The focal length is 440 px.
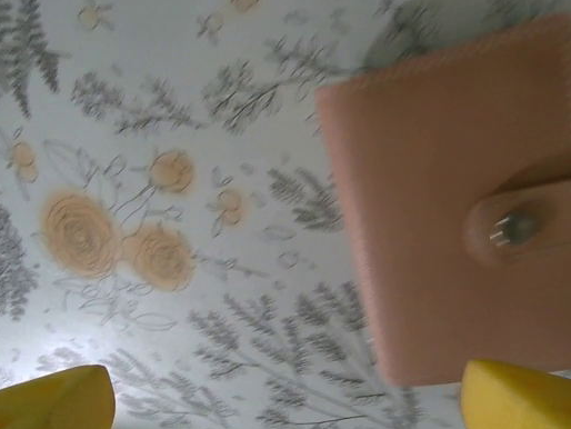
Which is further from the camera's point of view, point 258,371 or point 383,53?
point 258,371

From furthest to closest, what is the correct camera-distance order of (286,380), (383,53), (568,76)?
1. (286,380)
2. (383,53)
3. (568,76)

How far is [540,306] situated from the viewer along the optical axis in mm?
131

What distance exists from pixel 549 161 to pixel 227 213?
0.359 ft

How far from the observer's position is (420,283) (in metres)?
0.138

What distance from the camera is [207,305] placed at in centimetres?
18.4

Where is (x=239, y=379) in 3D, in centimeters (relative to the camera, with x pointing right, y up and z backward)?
(-2.0, -7.3, -19.0)

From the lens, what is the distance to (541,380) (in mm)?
79

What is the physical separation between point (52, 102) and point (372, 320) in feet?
0.505

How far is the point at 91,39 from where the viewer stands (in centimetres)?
16.6

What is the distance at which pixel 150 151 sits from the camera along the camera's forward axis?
0.565 feet

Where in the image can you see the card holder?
(468, 197)

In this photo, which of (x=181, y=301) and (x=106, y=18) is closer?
(x=106, y=18)

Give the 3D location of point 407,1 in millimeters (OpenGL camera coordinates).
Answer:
(38, 66, -135)

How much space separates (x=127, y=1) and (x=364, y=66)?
91 mm

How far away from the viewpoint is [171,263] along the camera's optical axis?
18.4cm

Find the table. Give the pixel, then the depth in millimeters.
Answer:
[112, 86], 169 millimeters

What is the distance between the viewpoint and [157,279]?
0.616ft
